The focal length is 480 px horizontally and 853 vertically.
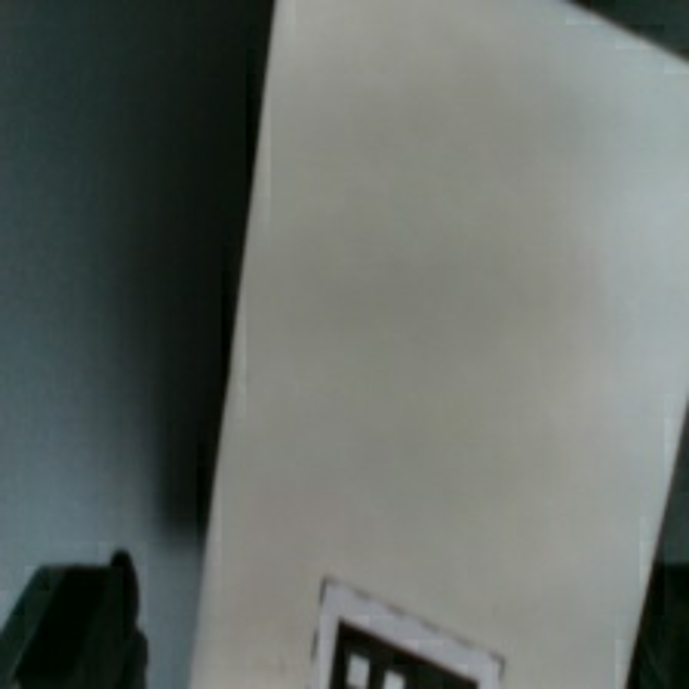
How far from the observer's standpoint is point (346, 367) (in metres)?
0.076

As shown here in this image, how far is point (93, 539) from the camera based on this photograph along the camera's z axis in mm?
105

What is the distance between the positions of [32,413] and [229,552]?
0.175 ft

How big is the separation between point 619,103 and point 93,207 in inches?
3.74

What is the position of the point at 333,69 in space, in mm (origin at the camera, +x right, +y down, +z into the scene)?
(-2, -22, 72)

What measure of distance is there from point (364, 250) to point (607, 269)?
0.037 metres

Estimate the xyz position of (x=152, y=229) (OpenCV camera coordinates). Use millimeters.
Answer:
(-40, -13, 99)

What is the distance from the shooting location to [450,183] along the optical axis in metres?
0.073

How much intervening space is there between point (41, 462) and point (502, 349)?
9.5 cm

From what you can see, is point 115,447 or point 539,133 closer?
point 539,133

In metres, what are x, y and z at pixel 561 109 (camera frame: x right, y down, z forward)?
(0.031, -0.019, 0.071)

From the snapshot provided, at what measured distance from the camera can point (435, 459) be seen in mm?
77

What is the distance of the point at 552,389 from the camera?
2.96 inches

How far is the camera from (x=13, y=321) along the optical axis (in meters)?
0.101

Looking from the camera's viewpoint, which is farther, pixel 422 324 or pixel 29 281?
pixel 29 281

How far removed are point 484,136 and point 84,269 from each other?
8.0 cm

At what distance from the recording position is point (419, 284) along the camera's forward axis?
75mm

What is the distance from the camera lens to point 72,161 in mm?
98

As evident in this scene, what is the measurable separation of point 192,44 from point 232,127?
0.012 m

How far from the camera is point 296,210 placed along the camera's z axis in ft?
0.243

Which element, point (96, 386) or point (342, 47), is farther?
point (96, 386)
